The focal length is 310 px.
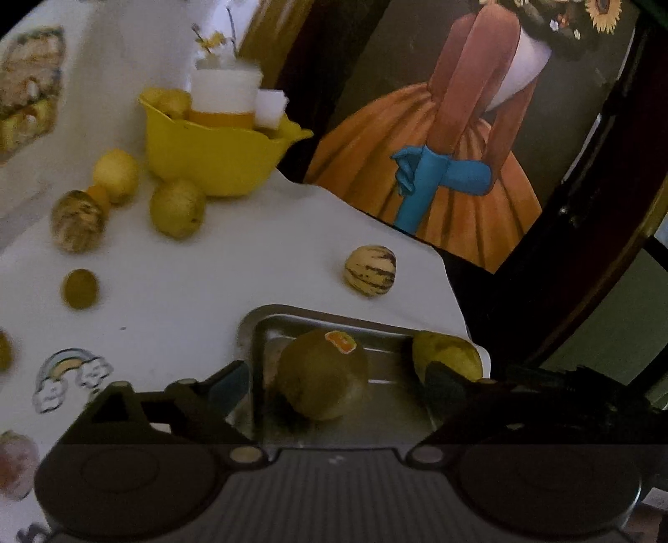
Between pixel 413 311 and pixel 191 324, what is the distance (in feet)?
0.75

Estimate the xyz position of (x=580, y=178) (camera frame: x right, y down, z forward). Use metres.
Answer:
(0.673, -0.306, 0.610)

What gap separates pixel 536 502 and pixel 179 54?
500 mm

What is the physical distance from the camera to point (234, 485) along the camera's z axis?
0.05 metres

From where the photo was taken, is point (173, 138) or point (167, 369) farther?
point (173, 138)

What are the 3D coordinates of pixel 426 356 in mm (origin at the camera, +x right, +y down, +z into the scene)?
(71, 53, 234)

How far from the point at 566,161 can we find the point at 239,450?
89.9 centimetres

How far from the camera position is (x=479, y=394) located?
92 mm

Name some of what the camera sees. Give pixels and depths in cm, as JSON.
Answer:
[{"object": "metal tray", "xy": [267, 330], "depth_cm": 22.0}, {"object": "brown stickered fruit", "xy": [322, 376], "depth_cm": 16.6}]

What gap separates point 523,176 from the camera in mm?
635

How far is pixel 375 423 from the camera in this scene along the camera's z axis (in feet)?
0.67

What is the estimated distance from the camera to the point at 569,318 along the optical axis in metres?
0.63

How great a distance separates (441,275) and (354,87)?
17.05 inches

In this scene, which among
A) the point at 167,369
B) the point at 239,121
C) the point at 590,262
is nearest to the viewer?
the point at 167,369

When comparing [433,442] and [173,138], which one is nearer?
[433,442]

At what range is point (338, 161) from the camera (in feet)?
2.16

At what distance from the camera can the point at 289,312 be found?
0.23 meters

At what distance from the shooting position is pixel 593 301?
1.869 ft
